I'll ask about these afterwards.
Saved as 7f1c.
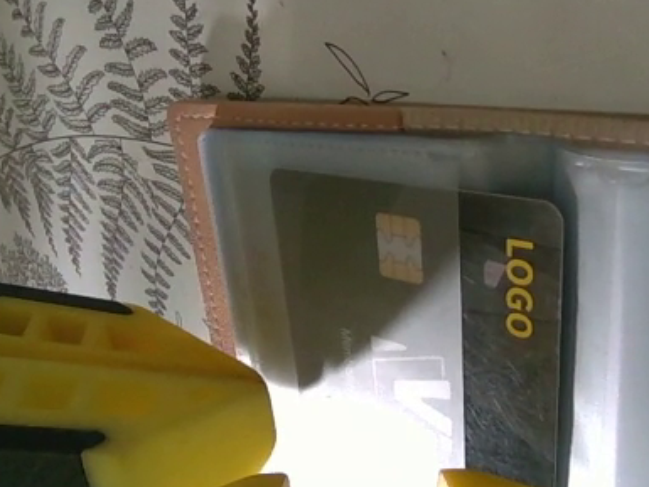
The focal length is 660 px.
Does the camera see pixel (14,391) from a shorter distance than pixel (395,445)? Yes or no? Yes.
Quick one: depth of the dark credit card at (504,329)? Close to 101 millimeters.
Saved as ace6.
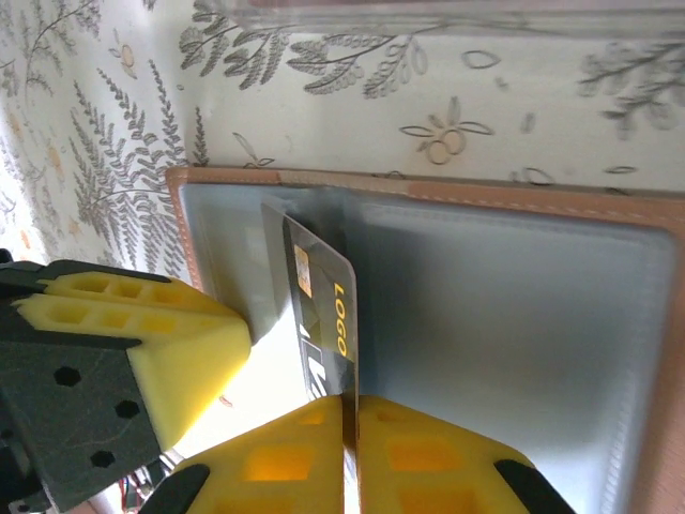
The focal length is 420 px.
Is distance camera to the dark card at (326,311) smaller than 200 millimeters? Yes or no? Yes.
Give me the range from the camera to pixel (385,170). Around 96 millimeters.
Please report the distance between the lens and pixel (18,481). That's 122 millimeters.
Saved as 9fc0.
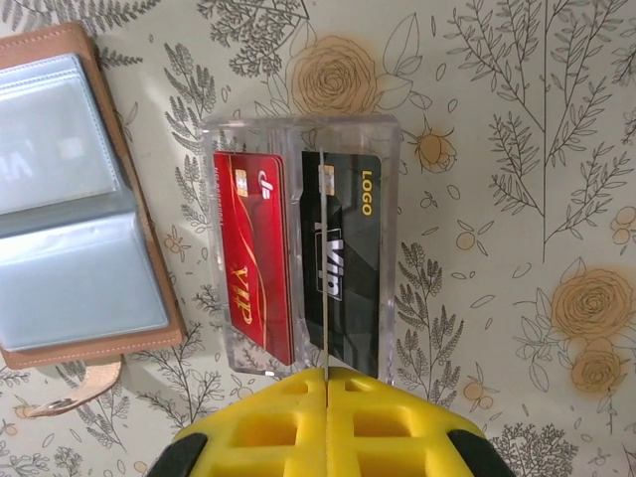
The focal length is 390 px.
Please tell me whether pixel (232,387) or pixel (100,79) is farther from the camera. Pixel (232,387) is more distant.
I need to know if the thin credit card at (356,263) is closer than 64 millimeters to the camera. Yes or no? No.
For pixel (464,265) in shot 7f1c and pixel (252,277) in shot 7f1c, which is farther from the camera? Pixel (252,277) in shot 7f1c is farther.
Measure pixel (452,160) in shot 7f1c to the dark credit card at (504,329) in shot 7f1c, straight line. It's about 27 millimeters.
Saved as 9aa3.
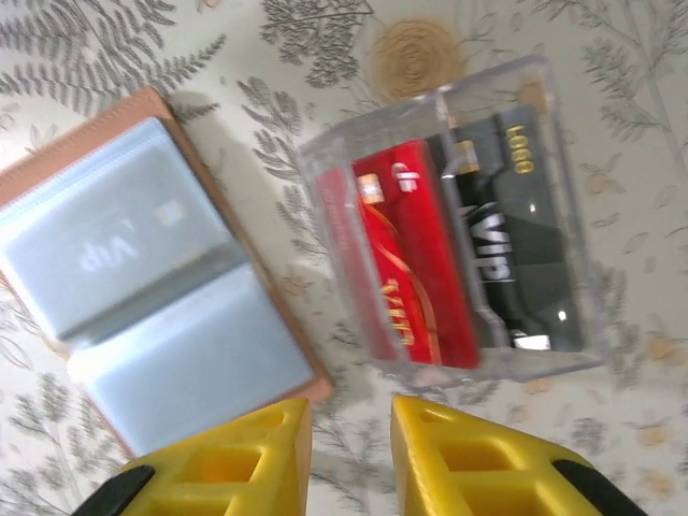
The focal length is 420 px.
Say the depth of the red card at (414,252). The camera is 156 millimeters from the red card at (414,252).
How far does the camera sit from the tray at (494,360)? Somewhere near 150 millimeters.
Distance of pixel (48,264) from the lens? The camera is 182 millimeters from pixel (48,264).
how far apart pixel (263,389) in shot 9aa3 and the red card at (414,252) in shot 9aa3 Looks like 98 millimeters.
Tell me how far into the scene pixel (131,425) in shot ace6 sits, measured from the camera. The camera is 115 millimeters from pixel (131,425) in shot ace6.
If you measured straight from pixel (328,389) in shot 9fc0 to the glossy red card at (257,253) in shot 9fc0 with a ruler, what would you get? Estimated: 90 millimeters.
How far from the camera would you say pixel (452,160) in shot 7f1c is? Around 97 millimeters.
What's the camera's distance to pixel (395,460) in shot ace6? Depth: 71 millimeters.
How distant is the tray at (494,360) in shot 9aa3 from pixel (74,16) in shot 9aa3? Somewhere around 219 millimeters.
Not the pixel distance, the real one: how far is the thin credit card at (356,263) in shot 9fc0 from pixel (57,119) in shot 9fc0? Roughly 148 millimeters.
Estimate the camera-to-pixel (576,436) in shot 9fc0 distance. Maybe 224 millimeters.
